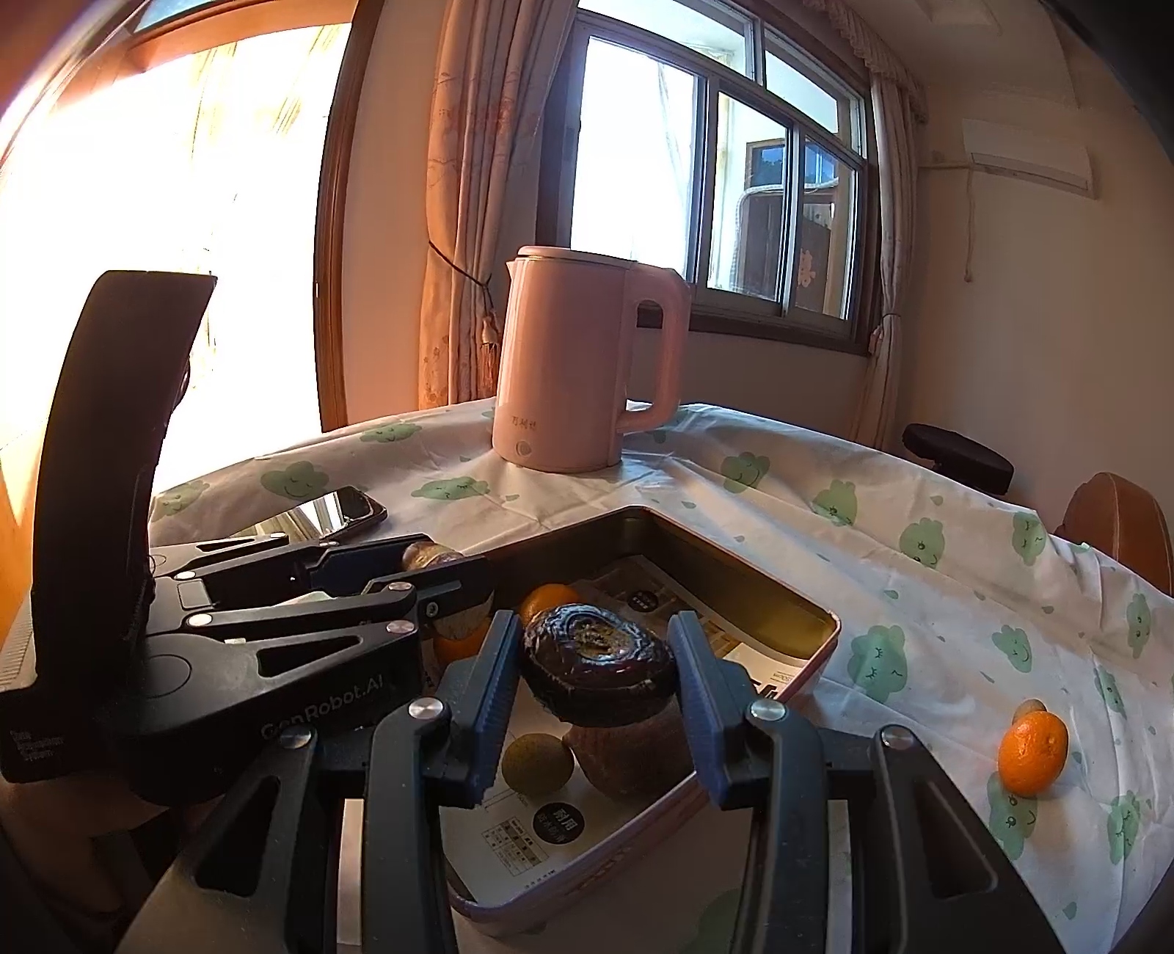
### With focus locked on the dark wrinkled fruit located at (593, 667), does the pink kettle located at (560, 419) sit in front of the focus or behind the focus?
behind the focus

### Which direction should the pink kettle located at (560, 419) be pushed, away from the camera or toward the camera, so it ends up the same distance from the lens as the small brown round fruit located at (540, 763)?
toward the camera

### To crop the dark wrinkled fruit located at (593, 667) out of the photo while keeping the pink kettle located at (560, 419), which edge should you trim from: bottom or top?
bottom

